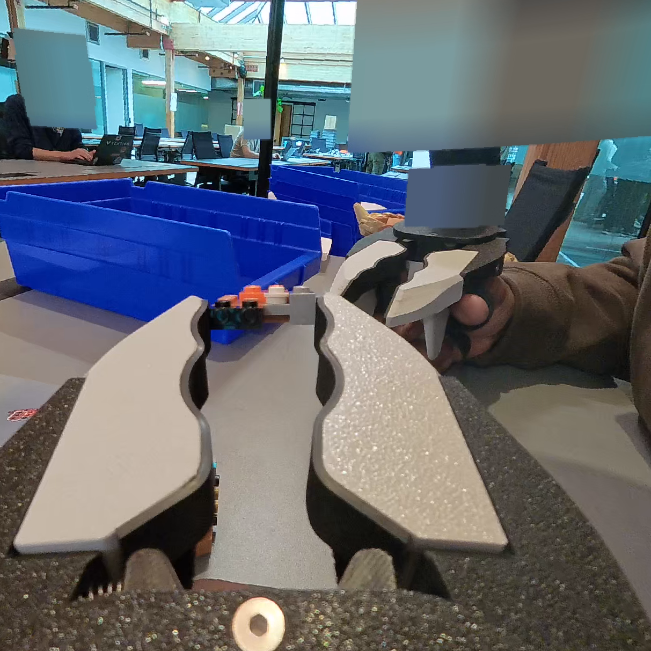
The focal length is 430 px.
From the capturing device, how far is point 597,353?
1.370 feet

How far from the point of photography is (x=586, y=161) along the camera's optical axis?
5.303 ft

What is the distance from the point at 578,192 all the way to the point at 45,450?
1.12 metres

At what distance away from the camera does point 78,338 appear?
345 millimetres

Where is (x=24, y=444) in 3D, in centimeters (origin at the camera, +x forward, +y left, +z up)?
(7.0, 5.5, -2.1)

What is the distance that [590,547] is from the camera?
0.07 metres

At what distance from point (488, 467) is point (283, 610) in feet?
0.14

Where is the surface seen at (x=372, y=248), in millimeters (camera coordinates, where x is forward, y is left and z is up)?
(317, -29, 55)

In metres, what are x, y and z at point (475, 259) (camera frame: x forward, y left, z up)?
(0.283, -0.088, 0.041)

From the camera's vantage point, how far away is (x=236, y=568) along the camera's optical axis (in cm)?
18.3

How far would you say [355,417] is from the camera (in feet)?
0.28

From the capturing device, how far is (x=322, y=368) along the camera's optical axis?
0.338 feet

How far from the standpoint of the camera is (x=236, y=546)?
193 mm

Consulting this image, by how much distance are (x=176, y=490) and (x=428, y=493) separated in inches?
1.59

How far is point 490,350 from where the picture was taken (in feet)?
1.28
